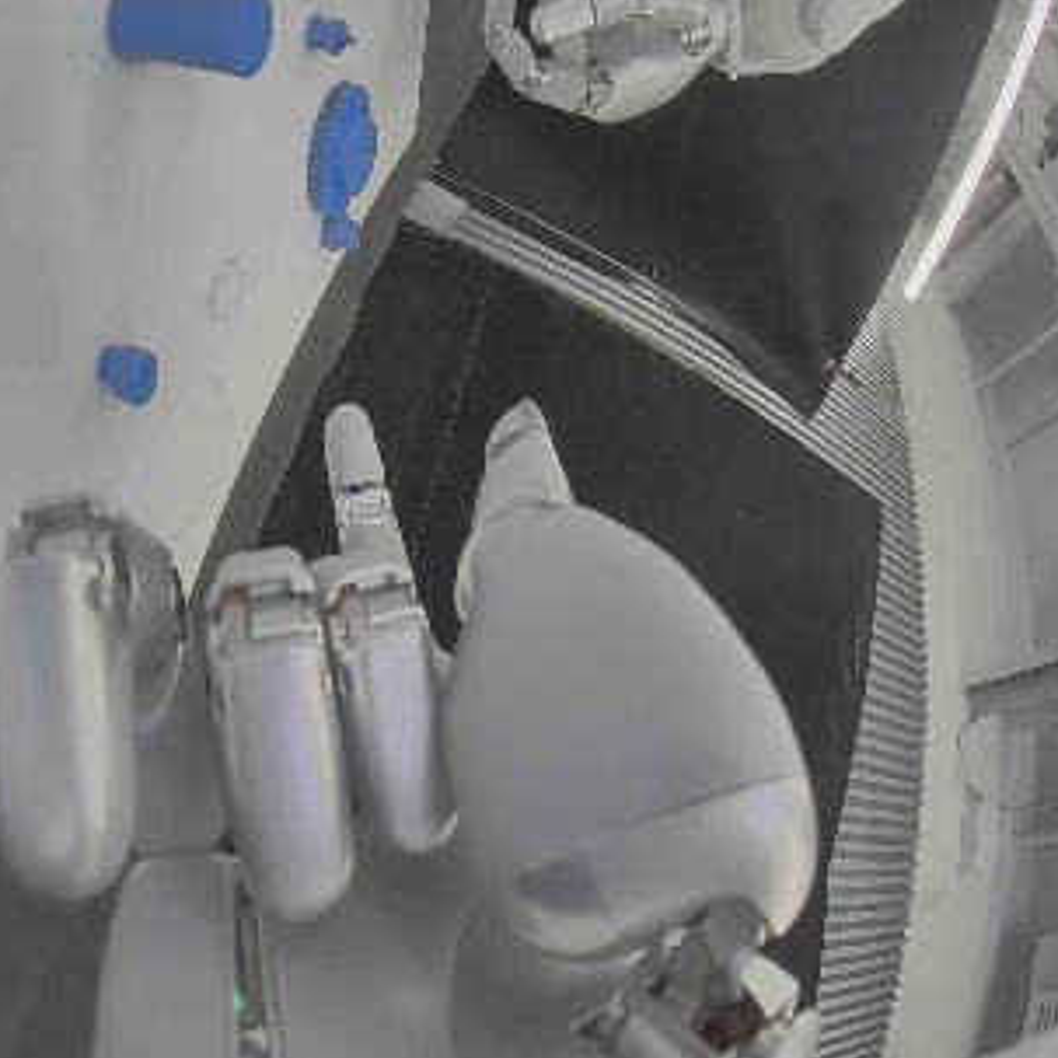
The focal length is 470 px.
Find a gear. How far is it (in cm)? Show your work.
Location: (340, 151)
Endpoints: (342, 85), (342, 249)
Size in pixels = 249 − 85 = 164 px
Actual size ≈ 7.7 cm
Depth = focal length × actual size ÷ size in pixels = 470 × 7.7 ÷ 164 = 22.1 cm
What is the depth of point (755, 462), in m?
1.00
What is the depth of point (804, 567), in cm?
96.7
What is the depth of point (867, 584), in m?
1.02
